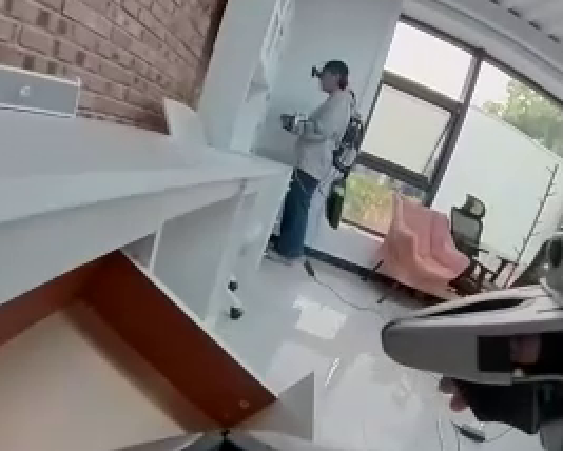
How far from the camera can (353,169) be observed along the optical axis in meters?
3.304

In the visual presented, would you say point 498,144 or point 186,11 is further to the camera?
point 498,144

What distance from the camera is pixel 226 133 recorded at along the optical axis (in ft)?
5.659

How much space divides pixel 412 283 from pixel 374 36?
7.308 feet

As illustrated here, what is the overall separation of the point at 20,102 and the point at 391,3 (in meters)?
3.339

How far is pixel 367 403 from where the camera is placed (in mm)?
1276

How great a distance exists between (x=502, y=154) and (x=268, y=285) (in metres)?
3.090

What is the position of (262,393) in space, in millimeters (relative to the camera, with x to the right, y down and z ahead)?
(-19, 202, 351)

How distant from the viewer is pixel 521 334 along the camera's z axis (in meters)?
0.142

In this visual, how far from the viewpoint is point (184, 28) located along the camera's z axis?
136.1 centimetres

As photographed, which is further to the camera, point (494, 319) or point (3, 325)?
point (3, 325)

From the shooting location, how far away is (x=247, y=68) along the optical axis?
1.659 metres

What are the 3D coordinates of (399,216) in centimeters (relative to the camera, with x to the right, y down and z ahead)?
(106.9, -10.2, 289.5)

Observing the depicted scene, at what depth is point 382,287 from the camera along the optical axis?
3.069 meters

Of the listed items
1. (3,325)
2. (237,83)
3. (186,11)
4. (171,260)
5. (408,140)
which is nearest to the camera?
(3,325)

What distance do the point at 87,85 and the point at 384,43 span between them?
280.3 centimetres

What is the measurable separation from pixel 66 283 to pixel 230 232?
0.588 m

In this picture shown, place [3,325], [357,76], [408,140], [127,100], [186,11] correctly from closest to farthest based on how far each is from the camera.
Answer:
[3,325] → [127,100] → [186,11] → [357,76] → [408,140]

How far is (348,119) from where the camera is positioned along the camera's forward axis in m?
2.522

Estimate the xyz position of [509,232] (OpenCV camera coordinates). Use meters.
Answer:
(2.683, 0.004, 3.481)

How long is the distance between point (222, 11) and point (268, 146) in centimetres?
132.0

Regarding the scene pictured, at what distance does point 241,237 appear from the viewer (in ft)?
4.074

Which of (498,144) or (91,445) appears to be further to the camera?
(498,144)
